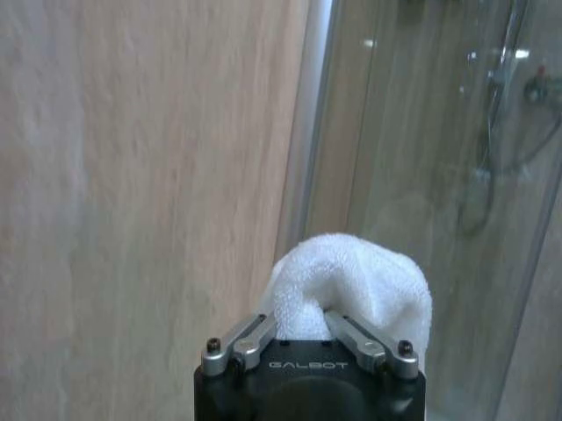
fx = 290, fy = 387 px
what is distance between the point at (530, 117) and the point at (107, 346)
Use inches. 22 in
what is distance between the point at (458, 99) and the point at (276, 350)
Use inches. 17 in
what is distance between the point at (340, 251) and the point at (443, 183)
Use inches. 14 in
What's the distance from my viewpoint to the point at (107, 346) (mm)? 282 mm
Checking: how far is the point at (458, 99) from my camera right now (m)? 0.43 m
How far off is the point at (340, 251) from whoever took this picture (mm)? 149 mm
